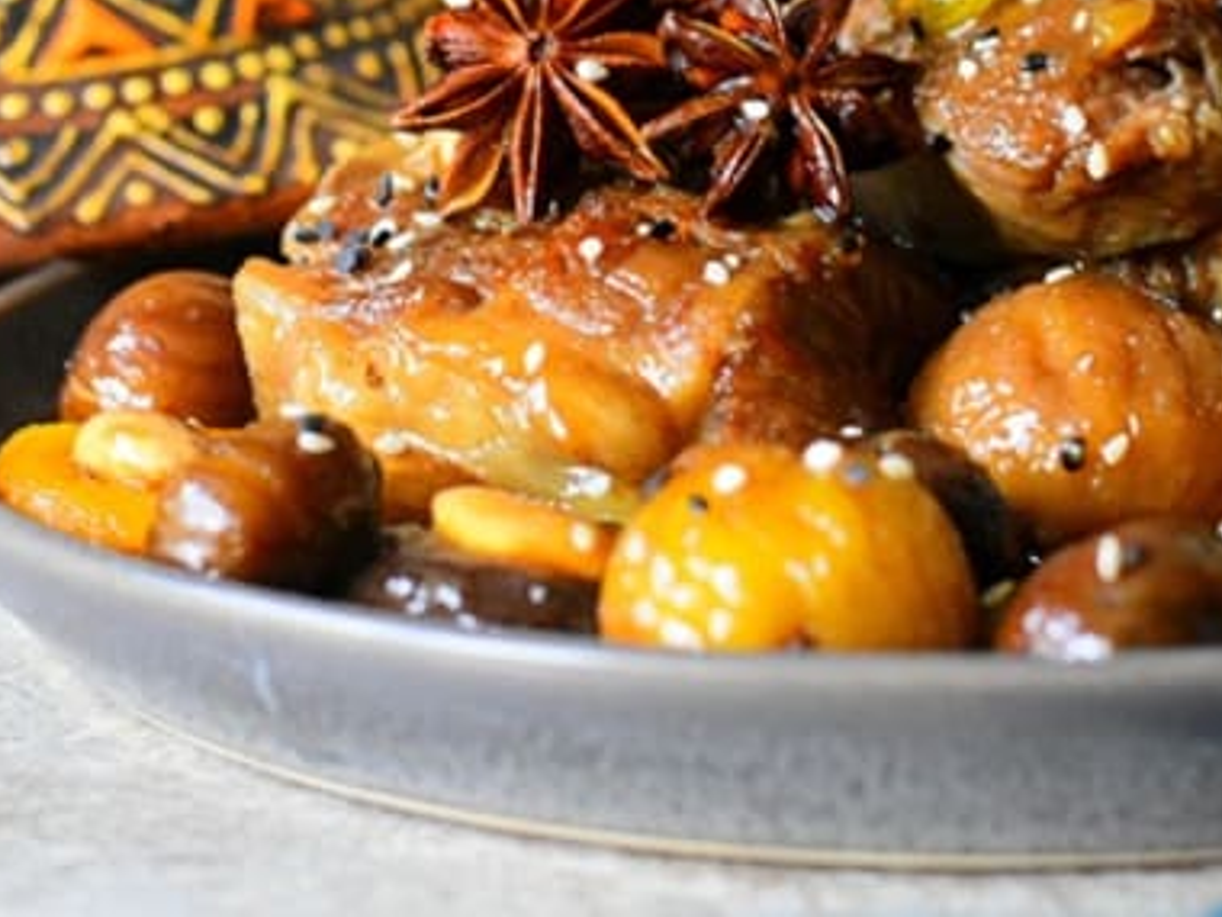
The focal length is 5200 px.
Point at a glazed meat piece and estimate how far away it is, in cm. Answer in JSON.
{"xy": [577, 329], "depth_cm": 51.6}
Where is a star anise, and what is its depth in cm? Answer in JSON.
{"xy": [532, 72], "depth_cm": 52.9}
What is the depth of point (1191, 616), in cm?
46.7
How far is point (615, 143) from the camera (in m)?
0.53
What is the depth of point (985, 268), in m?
0.55
